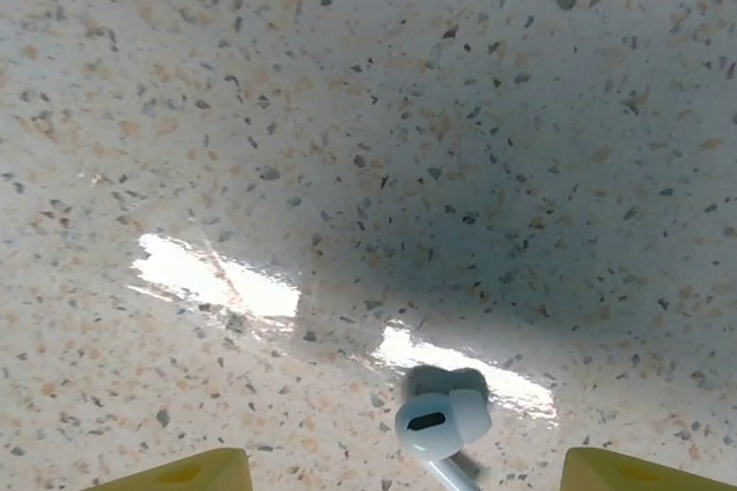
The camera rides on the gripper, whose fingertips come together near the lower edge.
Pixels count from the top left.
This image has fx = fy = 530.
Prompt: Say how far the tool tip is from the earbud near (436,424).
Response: About 2.6 cm from the earbud near (436,424).

